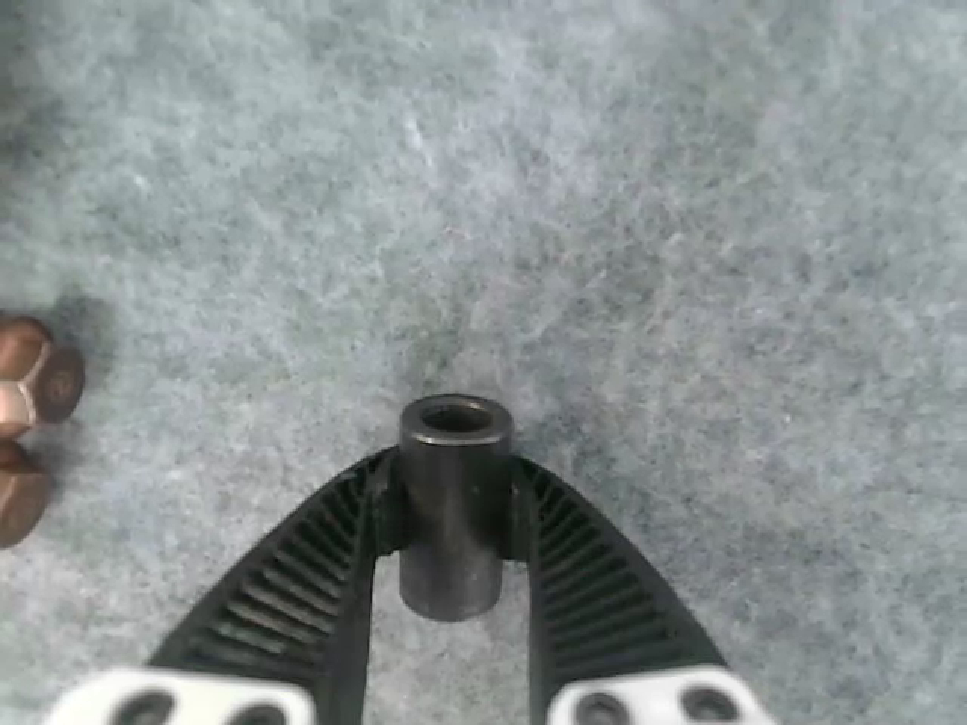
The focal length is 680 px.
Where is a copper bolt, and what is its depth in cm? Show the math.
Location: (24, 484)
Edges: (25, 452), (25, 536)
Size in the image = 536 - 452 = 84 px
True size ≈ 1.5 cm
Depth = focal length · true size / size in the image = 680 · 1.5 / 84 = 12.1 cm
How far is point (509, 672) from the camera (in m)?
0.13
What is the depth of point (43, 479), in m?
0.12
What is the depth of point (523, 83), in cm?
11.9
